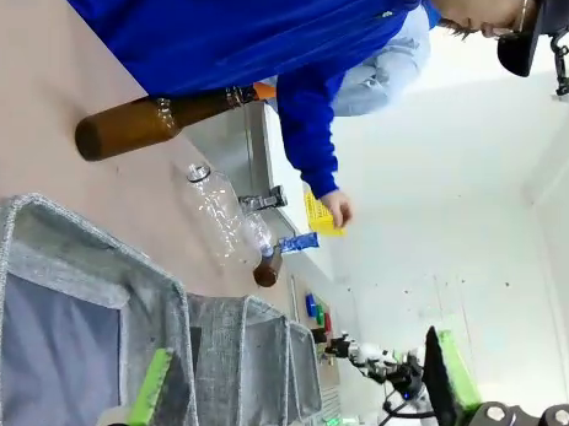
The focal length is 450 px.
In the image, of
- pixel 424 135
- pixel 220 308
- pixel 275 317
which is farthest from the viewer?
pixel 424 135

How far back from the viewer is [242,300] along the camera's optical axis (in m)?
0.558

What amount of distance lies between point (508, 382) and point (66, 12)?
3.615m

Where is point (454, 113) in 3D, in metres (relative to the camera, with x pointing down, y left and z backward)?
(-0.579, -0.974, -2.395)

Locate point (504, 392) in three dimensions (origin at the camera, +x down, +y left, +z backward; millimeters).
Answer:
(1391, -1731, -2994)

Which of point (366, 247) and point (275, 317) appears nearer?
point (275, 317)

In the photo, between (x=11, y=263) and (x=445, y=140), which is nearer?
(x=11, y=263)

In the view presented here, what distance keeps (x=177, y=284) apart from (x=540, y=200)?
3.366m

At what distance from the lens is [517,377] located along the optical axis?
3.001 m

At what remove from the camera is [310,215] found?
2.359 meters

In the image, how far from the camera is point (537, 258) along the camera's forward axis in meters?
3.206

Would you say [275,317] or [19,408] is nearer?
[19,408]

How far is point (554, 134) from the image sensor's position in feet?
8.389

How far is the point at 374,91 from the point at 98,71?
0.849m

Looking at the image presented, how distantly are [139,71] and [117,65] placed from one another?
5.6 centimetres

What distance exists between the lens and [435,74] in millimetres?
2094

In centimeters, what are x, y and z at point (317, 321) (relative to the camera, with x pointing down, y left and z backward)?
(61.0, -18.8, -245.7)

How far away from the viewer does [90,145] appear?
46.1 cm

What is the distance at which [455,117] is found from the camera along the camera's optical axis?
2425 millimetres

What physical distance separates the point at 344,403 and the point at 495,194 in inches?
84.02

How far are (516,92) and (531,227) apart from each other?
5.047 feet

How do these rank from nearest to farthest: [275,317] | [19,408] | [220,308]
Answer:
[19,408], [220,308], [275,317]

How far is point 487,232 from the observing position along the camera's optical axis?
3.382m
